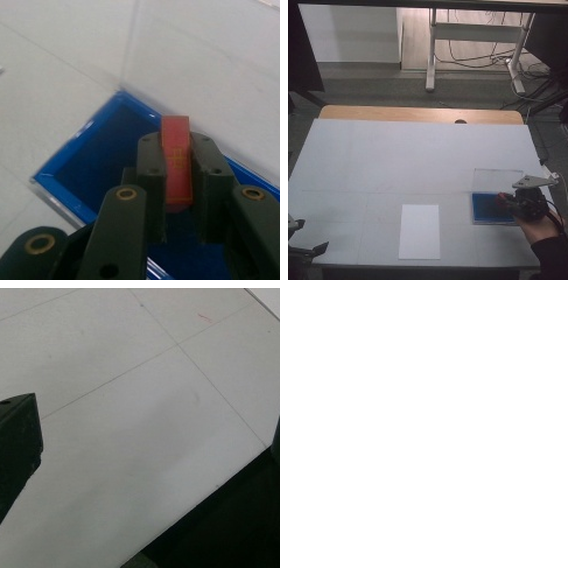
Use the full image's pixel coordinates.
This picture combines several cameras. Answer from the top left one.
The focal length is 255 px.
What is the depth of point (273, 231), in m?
0.056
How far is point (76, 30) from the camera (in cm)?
22.6
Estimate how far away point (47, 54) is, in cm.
21.4
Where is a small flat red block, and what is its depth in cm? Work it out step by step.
Pixel: (175, 157)
Endpoints: (175, 115), (177, 209)
Size in the image = sqrt((177 - 175)^2 + (209 - 115)^2) = 94 px
Physical size: about 3.8 cm
Distance = focal length * physical size / size in the image = 255 * 3.8 / 94 = 10.3 cm
